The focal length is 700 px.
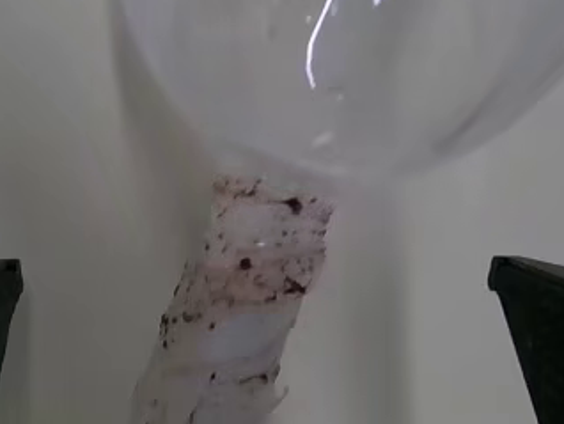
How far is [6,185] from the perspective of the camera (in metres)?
0.105

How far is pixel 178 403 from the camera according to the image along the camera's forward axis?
0.093 m

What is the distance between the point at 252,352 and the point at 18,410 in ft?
0.133

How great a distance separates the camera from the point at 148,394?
0.093 meters

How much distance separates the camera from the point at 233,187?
0.296 ft

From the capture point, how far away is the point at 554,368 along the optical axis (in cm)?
9.1

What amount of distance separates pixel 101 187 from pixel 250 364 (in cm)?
4.1

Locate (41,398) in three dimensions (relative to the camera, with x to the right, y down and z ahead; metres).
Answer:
(-0.038, 0.030, 0.106)

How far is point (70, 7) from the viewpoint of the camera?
10.7 centimetres

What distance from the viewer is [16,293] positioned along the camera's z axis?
98mm

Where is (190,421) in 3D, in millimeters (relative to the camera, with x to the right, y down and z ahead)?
(-12, 28, 93)

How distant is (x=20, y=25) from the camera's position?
0.340 ft

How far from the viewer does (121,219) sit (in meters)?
0.116

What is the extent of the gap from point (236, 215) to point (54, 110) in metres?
0.040

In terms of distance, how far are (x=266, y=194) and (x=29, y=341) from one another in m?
0.048

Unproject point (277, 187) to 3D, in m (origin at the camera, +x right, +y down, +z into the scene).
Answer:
(-0.001, -0.003, 0.092)
